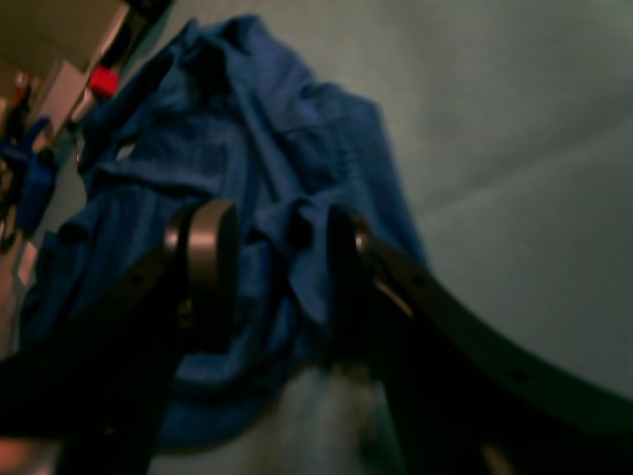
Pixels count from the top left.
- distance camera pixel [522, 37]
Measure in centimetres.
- 16.9 cm.
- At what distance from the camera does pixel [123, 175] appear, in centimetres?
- 35.3 cm.
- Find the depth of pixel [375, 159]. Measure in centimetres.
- 18.7 cm.
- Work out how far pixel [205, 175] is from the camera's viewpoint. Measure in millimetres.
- 273 mm.
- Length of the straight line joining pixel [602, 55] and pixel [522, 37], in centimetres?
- 3.3 cm.
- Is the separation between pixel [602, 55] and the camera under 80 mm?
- No.
